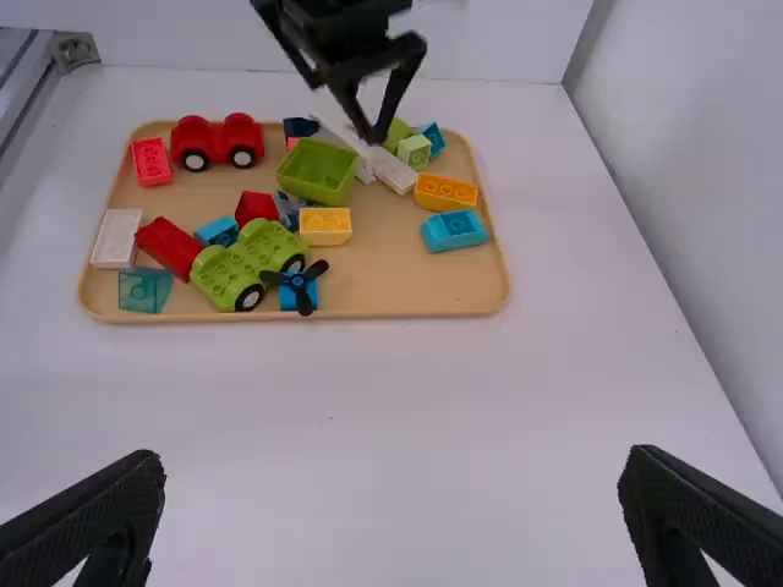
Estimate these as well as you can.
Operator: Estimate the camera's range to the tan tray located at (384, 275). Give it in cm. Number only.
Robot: 45.5
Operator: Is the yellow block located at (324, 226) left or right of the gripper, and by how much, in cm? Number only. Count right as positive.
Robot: -6.7
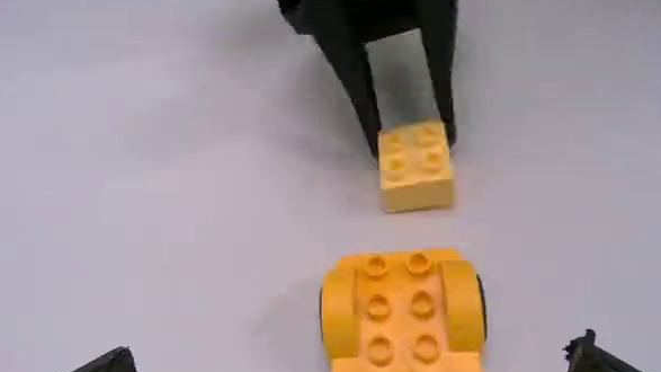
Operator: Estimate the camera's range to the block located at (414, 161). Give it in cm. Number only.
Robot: 20.2
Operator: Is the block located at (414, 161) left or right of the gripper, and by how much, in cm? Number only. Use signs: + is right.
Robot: 2.9
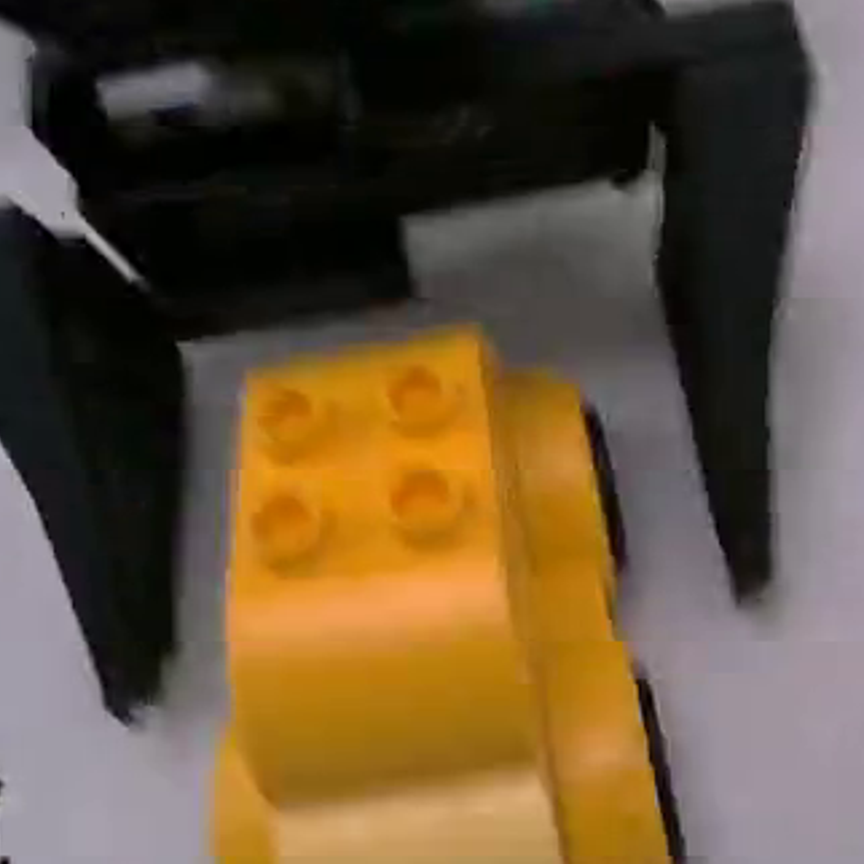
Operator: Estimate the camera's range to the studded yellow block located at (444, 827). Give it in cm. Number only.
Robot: 11.8
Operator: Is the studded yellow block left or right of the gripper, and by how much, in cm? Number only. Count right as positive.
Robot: -0.7
